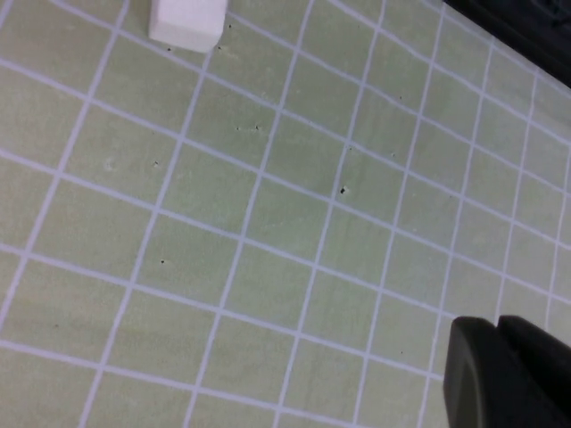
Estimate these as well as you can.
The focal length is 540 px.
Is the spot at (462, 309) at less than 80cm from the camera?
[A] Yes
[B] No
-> A
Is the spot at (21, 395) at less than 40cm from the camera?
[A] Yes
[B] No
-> A
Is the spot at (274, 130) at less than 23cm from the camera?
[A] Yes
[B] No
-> B
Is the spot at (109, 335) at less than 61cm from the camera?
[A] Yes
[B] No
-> A
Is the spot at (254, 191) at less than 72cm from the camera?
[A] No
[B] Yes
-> B
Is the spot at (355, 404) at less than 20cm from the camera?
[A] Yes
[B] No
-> B
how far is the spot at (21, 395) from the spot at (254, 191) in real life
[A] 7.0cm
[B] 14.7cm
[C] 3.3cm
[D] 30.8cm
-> B
